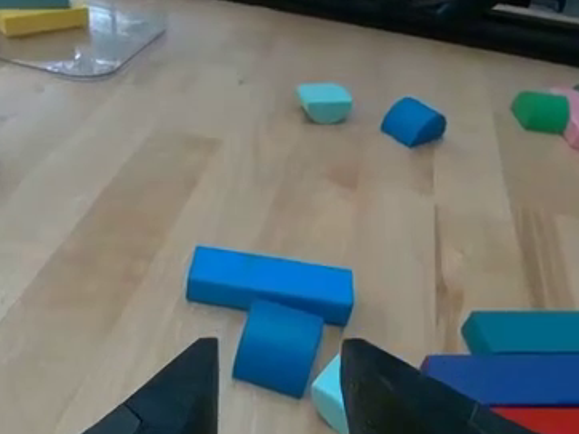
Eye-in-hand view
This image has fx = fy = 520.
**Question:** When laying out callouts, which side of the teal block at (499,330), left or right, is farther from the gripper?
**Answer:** right

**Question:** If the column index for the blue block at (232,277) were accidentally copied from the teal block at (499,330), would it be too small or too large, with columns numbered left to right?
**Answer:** too large

